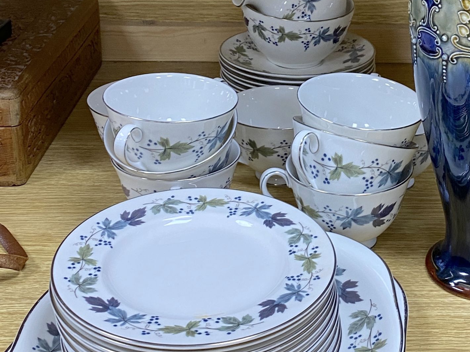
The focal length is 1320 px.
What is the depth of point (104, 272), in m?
0.841
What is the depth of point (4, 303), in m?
0.931
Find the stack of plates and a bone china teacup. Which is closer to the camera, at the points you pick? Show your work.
Stack of plates: at (195, 308), depth ~ 82.2 cm
Bone china teacup: at (343, 208), depth ~ 97.6 cm
Compare the depths: 82.2 < 97.6
Closer: stack of plates
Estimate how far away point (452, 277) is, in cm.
97.3
